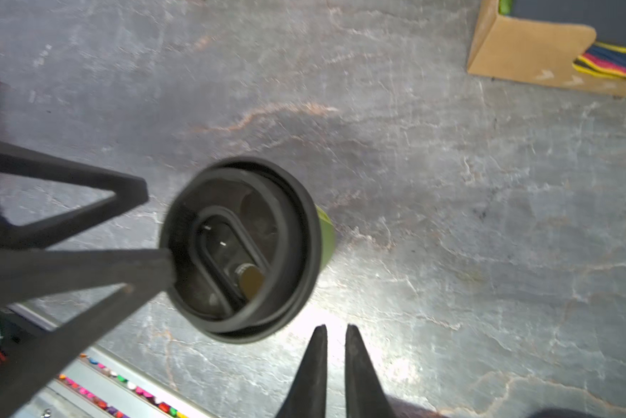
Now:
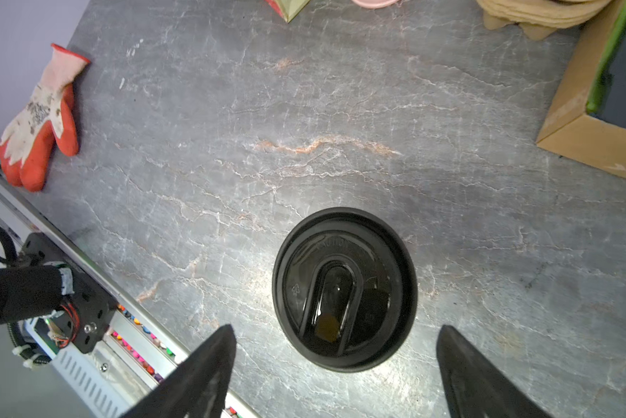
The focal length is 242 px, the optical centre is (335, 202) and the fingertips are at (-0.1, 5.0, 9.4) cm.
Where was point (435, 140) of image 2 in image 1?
[368, 88]
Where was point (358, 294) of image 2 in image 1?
[246, 238]
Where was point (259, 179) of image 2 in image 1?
[194, 167]
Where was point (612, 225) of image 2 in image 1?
[551, 136]
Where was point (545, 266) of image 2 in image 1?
[496, 192]
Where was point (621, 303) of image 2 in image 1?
[573, 212]
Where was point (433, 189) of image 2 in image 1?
[373, 138]
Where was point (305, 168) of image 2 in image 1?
[240, 145]
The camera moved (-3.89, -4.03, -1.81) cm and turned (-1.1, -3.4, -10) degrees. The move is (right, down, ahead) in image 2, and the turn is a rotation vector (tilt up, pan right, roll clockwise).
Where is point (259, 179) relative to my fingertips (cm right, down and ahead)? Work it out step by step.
Same point in image 1: (194, 167)
Lens distortion: small
Corrected for the turn = (194, 167) rotated by (1.1, 3.4, 10) degrees = (220, 141)
Parallax in x = 220 − 259 = -39 px
Pixels from centre = 220 − 335 = -115 px
Depth = (focal length × move right − pixels from centre × move ahead) ÷ parallax = (242 × (-3.89) − (-115) × (-1.81)) ÷ (-39) = (-941.38 − 208.15) ÷ (-39) = -1149.53 ÷ (-39) = 29.5 cm
Right of the camera ≈ -9.2 cm
Down from the camera ≈ -2.6 cm
From the fingertips = (right, down, depth) − fingertips = (-9.2, -2.6, 29.5) − (-0.1, 5.0, 9.4) = (-9.1, -7.6, 20.1) cm
Would the fingertips close on that exact spot? no
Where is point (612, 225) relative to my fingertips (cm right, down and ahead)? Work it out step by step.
Same point in image 1: (551, 136)
Lens distortion: small, but non-square pixels can throw off triangulation
Depth by eye ≈ 20.6 cm
Right of the camera = (x − centre x) × depth ÷ focal length = (612 − 335) × 20.6 ÷ 242 = 23.6 cm
Down from the camera = (y − centre y) × depth ÷ focal length = (225 − 202) × 20.6 ÷ 242 = 2.0 cm
From the fingertips = (right, down, depth) − fingertips = (23.6, 2.0, 20.6) − (-0.1, 5.0, 9.4) = (23.7, -3.0, 11.2) cm
Would the fingertips close on that exact spot? no
